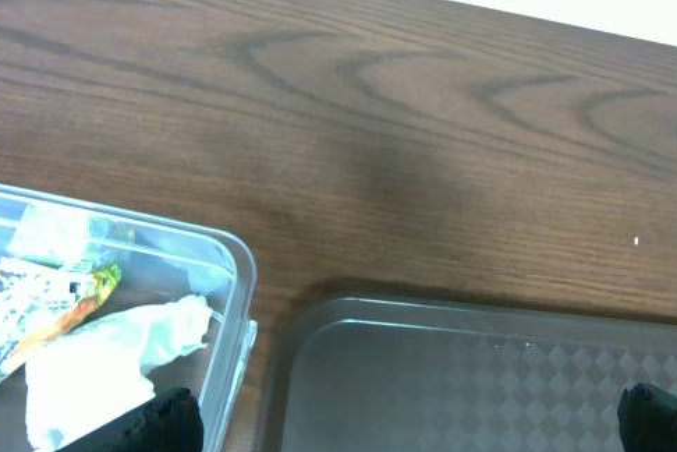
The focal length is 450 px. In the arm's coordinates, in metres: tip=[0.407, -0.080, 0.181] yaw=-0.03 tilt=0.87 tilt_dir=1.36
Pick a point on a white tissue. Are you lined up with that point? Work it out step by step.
White tissue: at (89, 384)
Spot straight below the gripper: (336, 427)
Error right in the image: about -0.127 m
Error up in the image: about 0.017 m
Image right, in the arm's axes = (cos(yaw), sin(yaw)) = (cos(-0.03), sin(-0.03)) = (1.000, -0.030)
Image up, in the arm's axes = (-sin(yaw), cos(yaw)) = (0.030, 1.000)
Move = error right * image right + error up * image up = -0.127 * (1.000, -0.030) + 0.017 * (0.030, 1.000) = (-0.126, 0.021) m
New position = tip + move = (0.407, -0.080) + (-0.126, 0.021) = (0.281, -0.059) m
Length of the move = sqrt((-0.126)^2 + 0.021^2) = 0.128 m
Lined up (within 0.02 m)? 0.128 >= 0.02, so no
